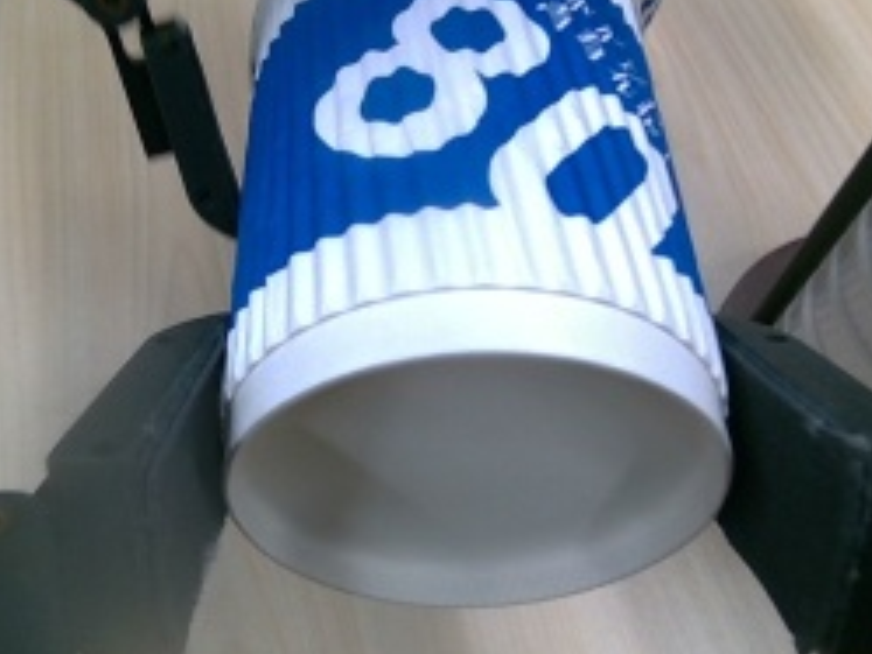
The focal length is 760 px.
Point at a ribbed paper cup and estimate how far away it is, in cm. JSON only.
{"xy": [478, 445], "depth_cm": 8.3}
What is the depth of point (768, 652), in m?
0.20
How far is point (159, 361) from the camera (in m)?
0.09
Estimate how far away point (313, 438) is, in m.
0.08
